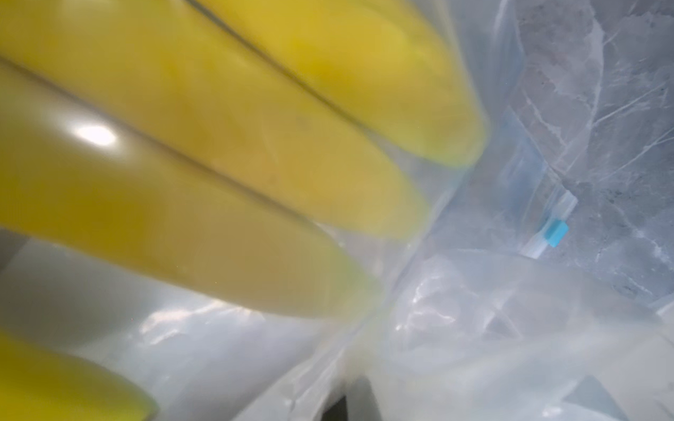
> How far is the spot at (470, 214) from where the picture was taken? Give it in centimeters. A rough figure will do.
18 centimeters
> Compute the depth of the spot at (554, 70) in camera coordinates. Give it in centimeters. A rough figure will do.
17 centimeters
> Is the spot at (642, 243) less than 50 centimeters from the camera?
yes
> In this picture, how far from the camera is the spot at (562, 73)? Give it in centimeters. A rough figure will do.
17 centimeters
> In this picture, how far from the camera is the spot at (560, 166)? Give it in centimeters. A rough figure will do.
19 centimeters
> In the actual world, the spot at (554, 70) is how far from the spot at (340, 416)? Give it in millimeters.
173 millimeters
